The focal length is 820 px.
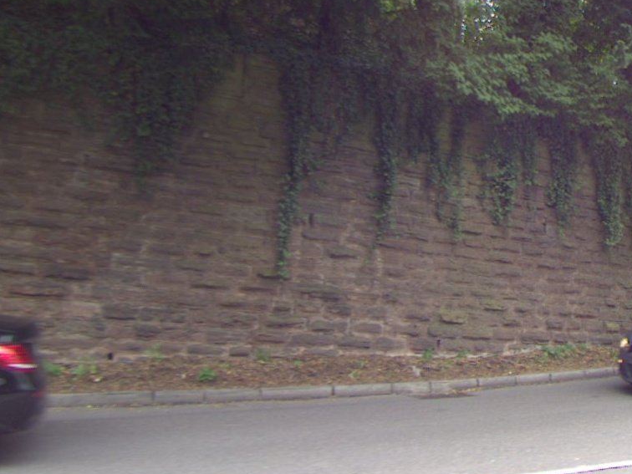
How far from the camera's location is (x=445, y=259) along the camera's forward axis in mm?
11443

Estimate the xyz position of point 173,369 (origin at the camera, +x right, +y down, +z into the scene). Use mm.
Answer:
(-1551, 1438, 9736)

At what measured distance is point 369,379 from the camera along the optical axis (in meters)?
10.1

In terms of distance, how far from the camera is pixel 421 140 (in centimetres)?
1136

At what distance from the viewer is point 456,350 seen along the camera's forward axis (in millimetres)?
11349

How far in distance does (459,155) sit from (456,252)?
1.33 m

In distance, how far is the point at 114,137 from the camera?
33.3 feet

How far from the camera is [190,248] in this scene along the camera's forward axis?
10.3 m

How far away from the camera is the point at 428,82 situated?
1142cm

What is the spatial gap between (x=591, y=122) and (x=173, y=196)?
23.0 ft

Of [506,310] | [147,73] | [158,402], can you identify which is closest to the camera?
[158,402]

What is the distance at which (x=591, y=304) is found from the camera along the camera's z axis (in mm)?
12880

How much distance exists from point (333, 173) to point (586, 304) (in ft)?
15.8

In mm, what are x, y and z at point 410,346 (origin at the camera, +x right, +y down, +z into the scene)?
(1285, 1432, 11126)

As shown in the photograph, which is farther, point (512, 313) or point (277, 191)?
point (512, 313)

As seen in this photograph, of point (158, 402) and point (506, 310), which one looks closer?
point (158, 402)

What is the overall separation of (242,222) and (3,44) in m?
3.10

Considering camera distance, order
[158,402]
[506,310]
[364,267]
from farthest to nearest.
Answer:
[506,310]
[364,267]
[158,402]

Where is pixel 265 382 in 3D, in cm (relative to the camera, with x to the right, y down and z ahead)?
(-54, 160, 965)

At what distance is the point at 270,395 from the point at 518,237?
185 inches

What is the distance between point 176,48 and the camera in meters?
10.1

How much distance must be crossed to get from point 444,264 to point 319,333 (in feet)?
6.78

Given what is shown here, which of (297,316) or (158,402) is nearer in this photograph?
(158,402)
